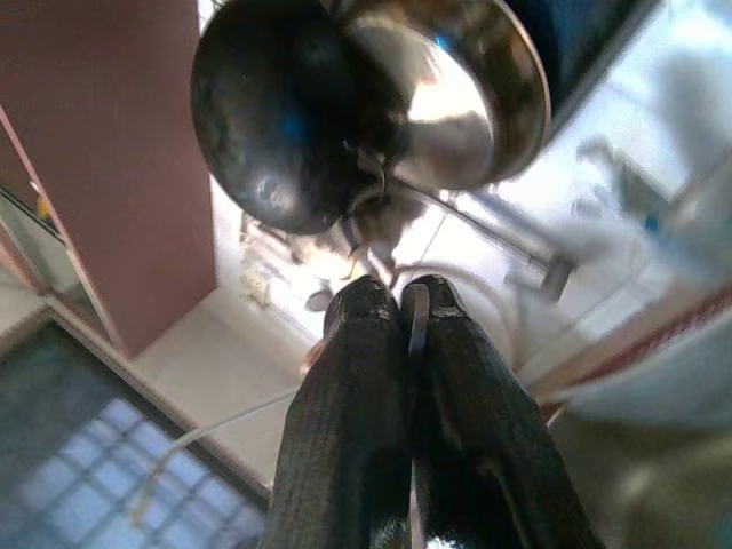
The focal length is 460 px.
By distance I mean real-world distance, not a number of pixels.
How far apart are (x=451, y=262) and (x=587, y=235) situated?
215 mm

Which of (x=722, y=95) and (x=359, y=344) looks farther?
(x=722, y=95)

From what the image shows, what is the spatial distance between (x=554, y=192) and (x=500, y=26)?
0.230 m

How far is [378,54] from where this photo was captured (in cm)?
44.5

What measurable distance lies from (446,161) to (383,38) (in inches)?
5.91

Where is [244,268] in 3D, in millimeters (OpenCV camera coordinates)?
(-291, -6, 1118)

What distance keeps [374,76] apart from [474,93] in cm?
10.7

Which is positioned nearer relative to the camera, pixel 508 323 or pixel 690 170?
pixel 690 170

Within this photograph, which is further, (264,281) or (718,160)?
(264,281)

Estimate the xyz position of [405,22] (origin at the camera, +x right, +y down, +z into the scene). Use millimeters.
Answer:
(37, -221, 406)

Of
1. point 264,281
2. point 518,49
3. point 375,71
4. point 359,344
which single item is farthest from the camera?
point 264,281

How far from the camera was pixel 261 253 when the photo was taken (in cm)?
102.0

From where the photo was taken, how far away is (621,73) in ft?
1.421

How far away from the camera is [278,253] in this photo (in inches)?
38.34

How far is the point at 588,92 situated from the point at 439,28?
16.9 centimetres

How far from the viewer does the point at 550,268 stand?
1.898 feet

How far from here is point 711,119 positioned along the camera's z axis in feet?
1.364

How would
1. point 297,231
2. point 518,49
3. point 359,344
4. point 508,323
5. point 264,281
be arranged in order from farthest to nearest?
1. point 264,281
2. point 508,323
3. point 297,231
4. point 518,49
5. point 359,344

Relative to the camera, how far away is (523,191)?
1.906 ft

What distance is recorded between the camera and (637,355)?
20.84 inches

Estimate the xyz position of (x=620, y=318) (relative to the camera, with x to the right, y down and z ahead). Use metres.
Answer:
(0.343, 0.064, 0.612)

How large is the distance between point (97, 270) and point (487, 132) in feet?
2.393

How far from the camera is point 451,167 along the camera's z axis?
1.713ft
